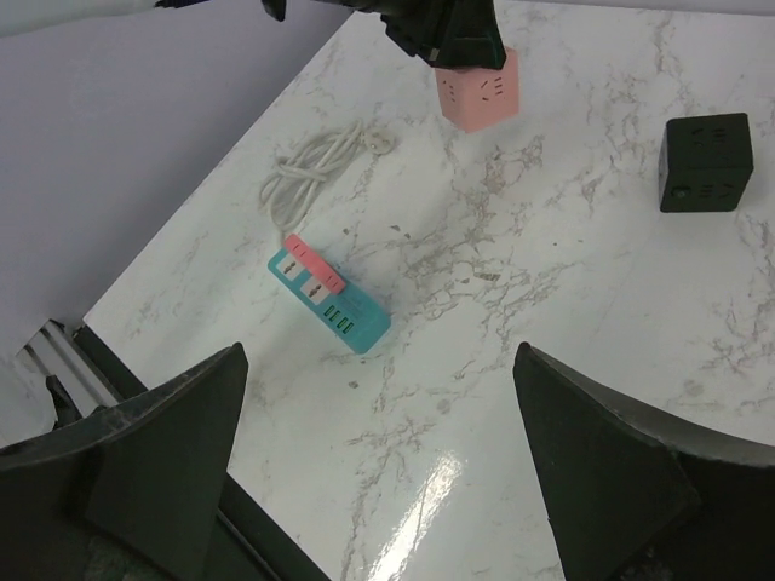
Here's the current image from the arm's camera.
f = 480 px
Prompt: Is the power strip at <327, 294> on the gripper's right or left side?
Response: Left

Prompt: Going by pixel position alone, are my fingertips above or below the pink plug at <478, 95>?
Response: Below

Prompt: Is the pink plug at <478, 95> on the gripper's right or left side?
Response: Right

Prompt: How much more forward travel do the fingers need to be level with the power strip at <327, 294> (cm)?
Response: About 23.1 cm

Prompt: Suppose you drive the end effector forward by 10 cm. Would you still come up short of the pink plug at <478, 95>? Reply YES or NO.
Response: YES

